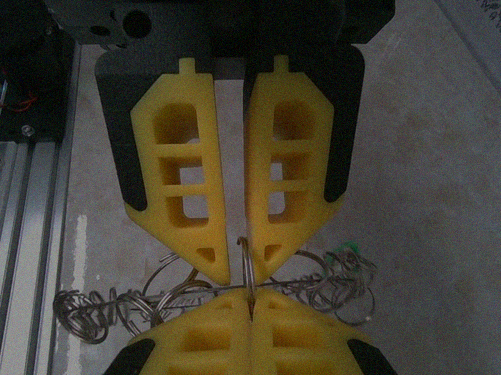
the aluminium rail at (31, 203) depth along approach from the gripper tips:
232mm
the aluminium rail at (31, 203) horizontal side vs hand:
left
